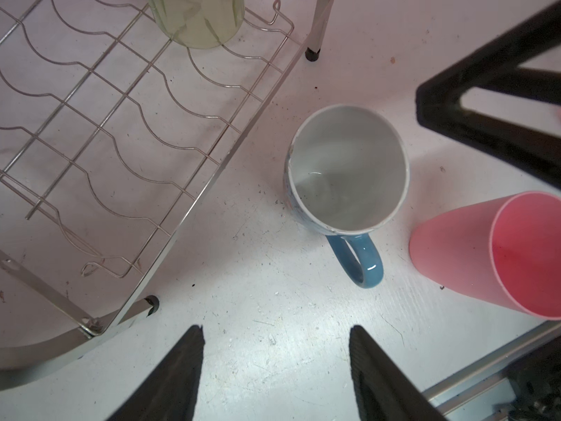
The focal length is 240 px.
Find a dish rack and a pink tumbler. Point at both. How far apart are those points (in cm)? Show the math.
Dish rack: pixel (113, 84), depth ~ 25.1 cm
Pink tumbler: pixel (508, 250), depth ~ 21.3 cm
Difference in the image plane ~ 41.6 cm
Depth difference = 25.1 - 21.3 = 3.8 cm
Straight-line distance = sqrt(difference in the image plane**2 + depth difference**2) = sqrt(41.6**2 + 3.8**2) = 41.8 cm
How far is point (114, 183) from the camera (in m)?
0.238
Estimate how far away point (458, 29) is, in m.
0.300
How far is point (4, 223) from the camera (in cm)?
22.5
